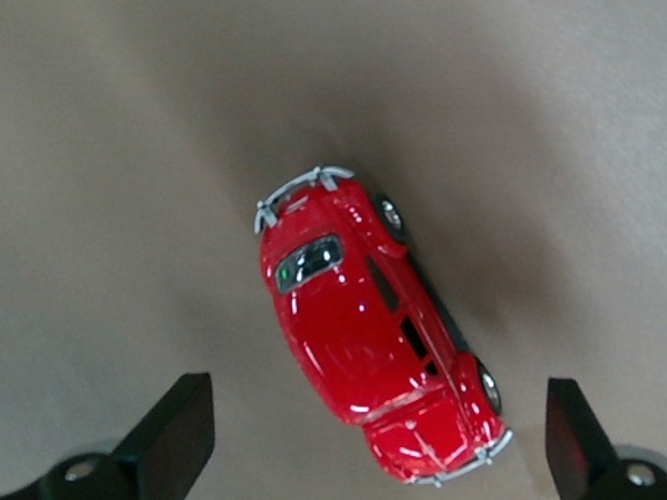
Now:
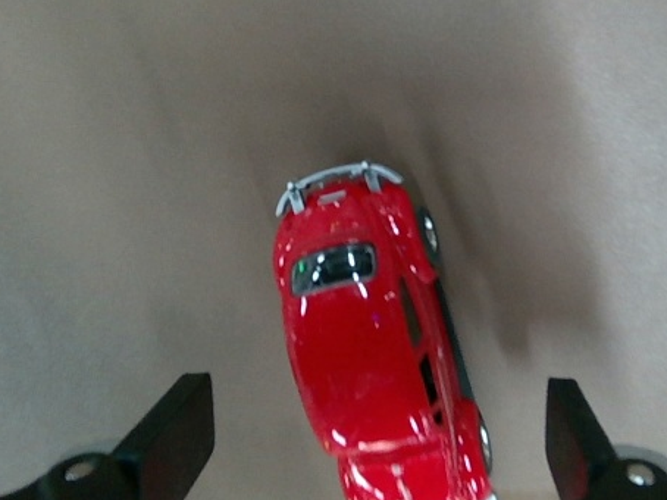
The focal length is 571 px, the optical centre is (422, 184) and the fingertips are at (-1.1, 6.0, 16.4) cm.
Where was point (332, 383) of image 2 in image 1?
[333, 361]
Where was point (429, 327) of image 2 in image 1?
[406, 293]
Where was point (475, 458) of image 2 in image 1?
[480, 401]
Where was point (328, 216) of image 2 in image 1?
[296, 221]
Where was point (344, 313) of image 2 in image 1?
[329, 298]
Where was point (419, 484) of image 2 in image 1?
[434, 433]
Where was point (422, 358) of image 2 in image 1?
[403, 320]
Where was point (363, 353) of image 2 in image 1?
[354, 330]
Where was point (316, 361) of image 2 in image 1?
[314, 345]
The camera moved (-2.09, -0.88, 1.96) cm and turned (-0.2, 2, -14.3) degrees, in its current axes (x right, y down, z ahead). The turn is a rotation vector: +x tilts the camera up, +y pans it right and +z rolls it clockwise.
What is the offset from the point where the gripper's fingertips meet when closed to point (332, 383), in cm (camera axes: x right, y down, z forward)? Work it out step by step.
Same point in image 1: (333, 361)
Lens distortion: small
Corrected for the turn = (333, 361) rotated by (0.2, -2, 14.3) degrees = (272, 330)
Disparity in x = 272 - 332 = -60 px
Pixels from centre = 272 - 422 = -150 px
Depth = (focal length · move right - pixels from centre · move ahead) / disparity = (571 · (-2.09) - (-150) · 1.96) / (-60) = (-1193.39 - (-294)) / (-60) = -899.39 / (-60) = 15.0 cm
Right of the camera = (x - centre x) · depth / focal length = (332 - 422) · 15.0 / 571 = -2.4 cm
Down from the camera = (y - centre y) · depth / focal length = (383 - 184) · 15.0 / 571 = 5.2 cm
From the fingertips = (right, down, depth) - fingertips = (-2.4, 5.2, 15.0) - (-1.1, 6.0, 16.4) = (-1.3, -0.8, -1.4) cm
Would closing now pinch that exact spot? yes
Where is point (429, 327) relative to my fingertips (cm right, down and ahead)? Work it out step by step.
Same point in image 1: (406, 293)
Lens distortion: small
Corrected for the turn = (406, 293) rotated by (0.2, -2, 14.3) degrees = (360, 281)
Disparity in x = 360 - 429 = -69 px
Pixels from centre = 360 - 422 = -62 px
Depth = (focal length · move right - pixels from centre · move ahead) / disparity = (571 · (-2.09) - (-62) · 1.96) / (-69) = (-1193.39 - (-121.52)) / (-69) = -1071.87 / (-69) = 15.5 cm
Right of the camera = (x - centre x) · depth / focal length = (429 - 422) · 15.5 / 571 = 0.2 cm
Down from the camera = (y - centre y) · depth / focal length = (327 - 184) · 15.5 / 571 = 3.9 cm
From the fingertips = (right, down, depth) - fingertips = (0.2, 3.9, 15.5) - (-1.1, 6.0, 16.4) = (1.3, -2.1, -0.9) cm
Would closing now pinch that exact spot? no
